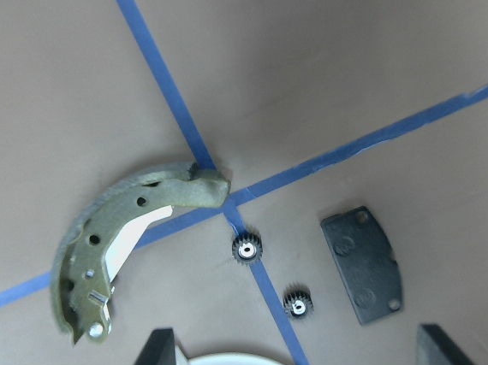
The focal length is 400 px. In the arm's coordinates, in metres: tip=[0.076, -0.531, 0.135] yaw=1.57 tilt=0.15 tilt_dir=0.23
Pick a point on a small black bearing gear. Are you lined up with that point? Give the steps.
Small black bearing gear: at (246, 246)
Going straight down, the gripper lands at: (272, 223)
Gap right in the image ≈ -0.019 m
Gap up in the image ≈ -0.014 m
Image right, in the arm's axes = (cos(yaw), sin(yaw)) = (cos(1.57), sin(1.57)) = (0.001, 1.000)
Image up, in the arm's axes = (-sin(yaw), cos(yaw)) = (-1.000, 0.001)
Move = gap right * image right + gap up * image up = -0.019 * (0.001, 1.000) + (-0.014) * (-1.000, 0.001) = (0.014, -0.019) m
New position = tip + move = (0.076, -0.531) + (0.014, -0.019) = (0.090, -0.550) m
Length of the move = sqrt(0.014^2 + (-0.019)^2) = 0.024 m
Lined up (within 0.02 m)? 0.024 >= 0.02, so no
